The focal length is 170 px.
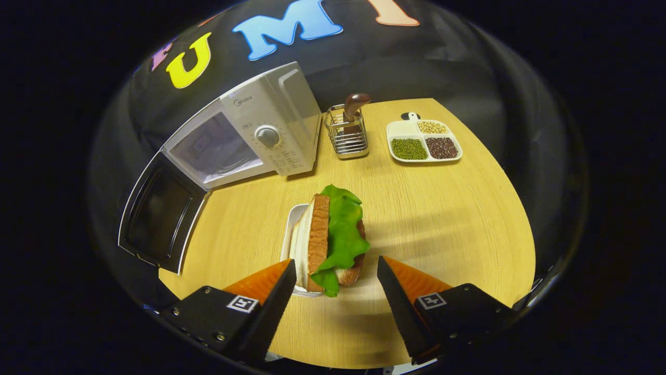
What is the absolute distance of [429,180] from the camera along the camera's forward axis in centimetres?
28.0

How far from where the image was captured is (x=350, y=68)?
0.418m

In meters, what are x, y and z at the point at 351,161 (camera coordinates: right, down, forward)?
(0.040, -0.075, 0.366)

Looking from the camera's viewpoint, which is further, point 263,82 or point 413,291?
point 263,82

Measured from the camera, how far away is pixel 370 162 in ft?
1.148

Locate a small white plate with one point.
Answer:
(292, 221)

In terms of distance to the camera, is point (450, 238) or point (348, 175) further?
point (348, 175)

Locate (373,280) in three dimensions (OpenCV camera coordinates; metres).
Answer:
(0.058, 0.150, 0.207)

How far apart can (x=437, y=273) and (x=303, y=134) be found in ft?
1.234

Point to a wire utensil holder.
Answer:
(346, 134)

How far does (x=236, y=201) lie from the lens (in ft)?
1.313

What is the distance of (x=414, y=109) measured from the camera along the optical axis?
44.0 centimetres

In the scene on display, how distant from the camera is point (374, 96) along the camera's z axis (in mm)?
500

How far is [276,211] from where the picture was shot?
33.8 centimetres

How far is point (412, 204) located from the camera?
264 millimetres

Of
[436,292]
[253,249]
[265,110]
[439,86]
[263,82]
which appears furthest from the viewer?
[439,86]

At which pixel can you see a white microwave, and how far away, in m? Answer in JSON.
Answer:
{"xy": [270, 130], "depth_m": 0.257}

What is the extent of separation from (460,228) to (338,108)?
376 mm

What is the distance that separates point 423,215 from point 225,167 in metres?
0.522

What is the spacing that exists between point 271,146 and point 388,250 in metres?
0.285
